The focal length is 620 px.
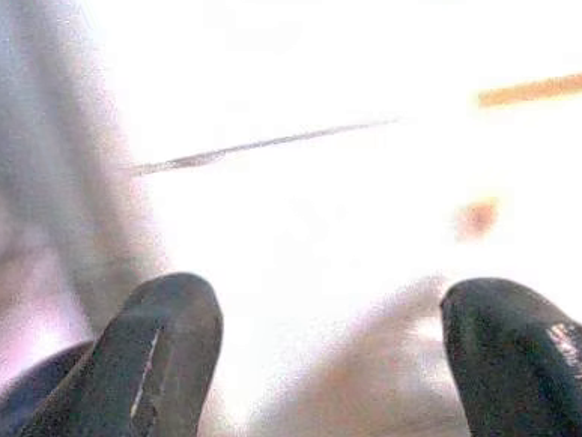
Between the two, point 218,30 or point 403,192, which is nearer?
point 218,30

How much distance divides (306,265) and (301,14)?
0.420 ft

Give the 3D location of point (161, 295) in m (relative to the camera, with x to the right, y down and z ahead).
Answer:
(-0.018, 0.011, 0.086)

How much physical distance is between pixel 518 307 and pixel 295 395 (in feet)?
0.987

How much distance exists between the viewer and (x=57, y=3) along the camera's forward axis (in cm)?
22.3

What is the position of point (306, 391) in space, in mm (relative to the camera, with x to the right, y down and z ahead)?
(9, 105, 364)

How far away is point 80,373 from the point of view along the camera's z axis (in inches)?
2.74

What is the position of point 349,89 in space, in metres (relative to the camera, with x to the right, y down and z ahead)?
(0.026, -0.056, 0.269)

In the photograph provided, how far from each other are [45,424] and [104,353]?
0.40 inches

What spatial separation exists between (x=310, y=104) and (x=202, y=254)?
0.090 m

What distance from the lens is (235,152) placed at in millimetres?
277

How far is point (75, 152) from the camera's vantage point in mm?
251

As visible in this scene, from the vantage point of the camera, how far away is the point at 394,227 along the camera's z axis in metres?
0.315

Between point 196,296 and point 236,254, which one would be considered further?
point 236,254

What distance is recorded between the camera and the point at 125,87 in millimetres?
247

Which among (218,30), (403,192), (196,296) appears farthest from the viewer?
(403,192)

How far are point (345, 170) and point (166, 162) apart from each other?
84 millimetres

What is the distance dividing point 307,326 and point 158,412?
27.9 cm

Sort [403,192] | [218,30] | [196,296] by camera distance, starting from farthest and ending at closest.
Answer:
[403,192], [218,30], [196,296]

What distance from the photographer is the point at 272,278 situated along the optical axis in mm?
319

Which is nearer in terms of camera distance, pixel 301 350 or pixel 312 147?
pixel 312 147

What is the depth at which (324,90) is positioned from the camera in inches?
10.54

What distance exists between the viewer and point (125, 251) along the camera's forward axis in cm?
27.5
